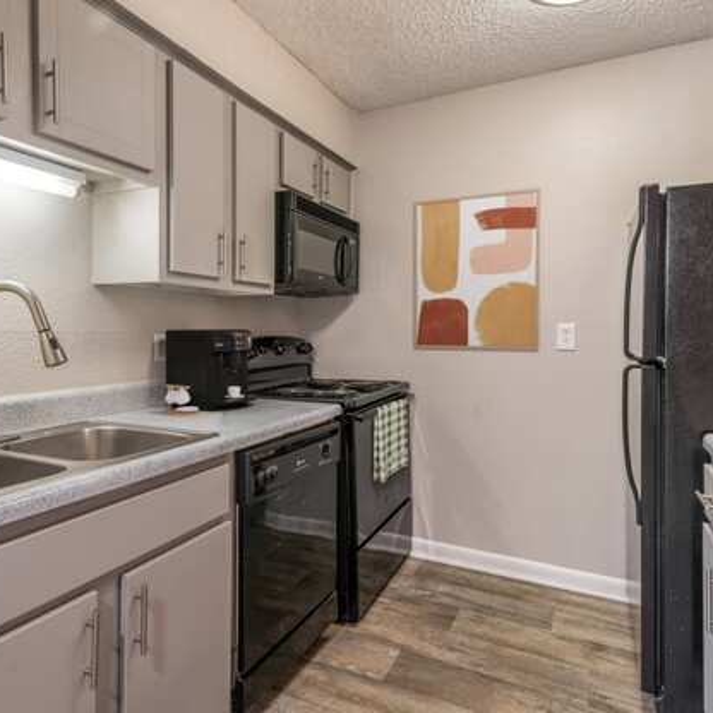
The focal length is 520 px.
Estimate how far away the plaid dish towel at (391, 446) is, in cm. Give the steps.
Edges: (390, 401), (390, 478)
True size ≈ 36.6 cm
Size in pixels = 478 - 401 = 77 px
Depth = focal length × true size / size in pixels = 520 × 36.6 / 77 = 247.2 cm
